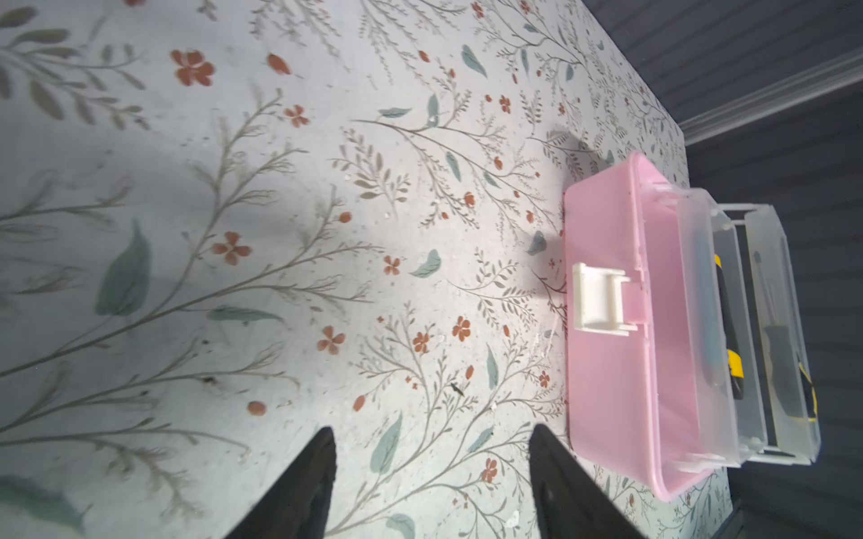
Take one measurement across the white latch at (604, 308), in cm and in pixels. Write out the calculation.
Real size: about 4.8 cm
Opposite edges: (603, 268), (605, 332)
Apparent size = sqrt((605 - 603)^2 + (332 - 268)^2) = 64 px
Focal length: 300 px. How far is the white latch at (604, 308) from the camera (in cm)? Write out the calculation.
Depth = focal length * real size / apparent size = 300 * 4.8 / 64 = 22.5 cm
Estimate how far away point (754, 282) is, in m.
0.32
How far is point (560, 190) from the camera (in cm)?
32.4
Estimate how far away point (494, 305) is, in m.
0.24
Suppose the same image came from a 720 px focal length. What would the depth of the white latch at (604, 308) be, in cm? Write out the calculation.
Depth = focal length * real size / apparent size = 720 * 4.8 / 64 = 54.0 cm
